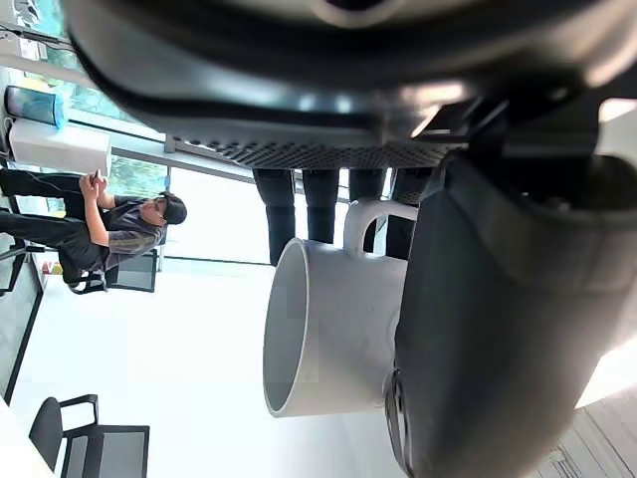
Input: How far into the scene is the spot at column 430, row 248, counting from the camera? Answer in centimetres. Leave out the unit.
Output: 5.6
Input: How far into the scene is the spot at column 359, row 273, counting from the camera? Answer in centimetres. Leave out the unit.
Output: 10.6
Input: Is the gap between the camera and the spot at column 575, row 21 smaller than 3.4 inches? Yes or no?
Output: yes
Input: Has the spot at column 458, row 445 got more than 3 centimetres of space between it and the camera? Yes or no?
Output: yes
